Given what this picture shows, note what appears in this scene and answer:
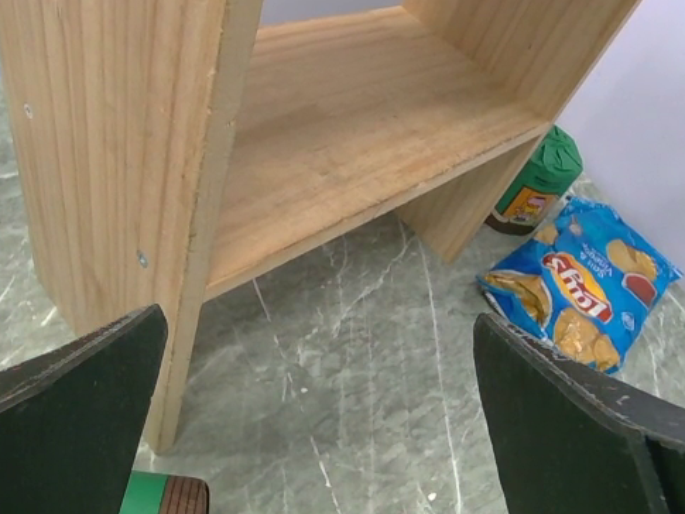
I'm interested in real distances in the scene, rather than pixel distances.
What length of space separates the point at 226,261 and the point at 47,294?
10.84 inches

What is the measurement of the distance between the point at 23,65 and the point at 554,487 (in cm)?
33.6

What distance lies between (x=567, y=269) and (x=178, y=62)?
0.583 metres

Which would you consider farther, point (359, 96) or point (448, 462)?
point (448, 462)

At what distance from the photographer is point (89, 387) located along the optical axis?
0.347 feet

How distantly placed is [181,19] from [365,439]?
0.396 m

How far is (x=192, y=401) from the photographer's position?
0.461 m

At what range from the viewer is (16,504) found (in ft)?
0.270

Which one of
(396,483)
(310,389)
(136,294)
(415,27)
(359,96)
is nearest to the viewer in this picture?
(136,294)

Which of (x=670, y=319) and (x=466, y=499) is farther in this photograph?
(x=670, y=319)

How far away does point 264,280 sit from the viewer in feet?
1.853

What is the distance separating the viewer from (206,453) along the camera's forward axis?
0.438 metres

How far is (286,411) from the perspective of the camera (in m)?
0.481

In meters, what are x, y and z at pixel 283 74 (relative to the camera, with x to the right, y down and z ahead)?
(-0.045, -0.140, 0.423)

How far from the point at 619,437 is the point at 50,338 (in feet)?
1.573

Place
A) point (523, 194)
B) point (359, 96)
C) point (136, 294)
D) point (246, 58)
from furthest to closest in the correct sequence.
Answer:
1. point (523, 194)
2. point (359, 96)
3. point (136, 294)
4. point (246, 58)

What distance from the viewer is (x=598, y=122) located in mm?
920

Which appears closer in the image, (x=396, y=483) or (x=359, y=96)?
(x=359, y=96)

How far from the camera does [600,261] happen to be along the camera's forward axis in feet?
2.338

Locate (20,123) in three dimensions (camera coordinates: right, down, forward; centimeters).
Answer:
(-20.7, -8.6, 35.0)

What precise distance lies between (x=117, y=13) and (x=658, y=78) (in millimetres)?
850

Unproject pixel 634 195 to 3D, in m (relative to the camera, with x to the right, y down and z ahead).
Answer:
(0.466, -0.098, 0.878)

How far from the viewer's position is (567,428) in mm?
88
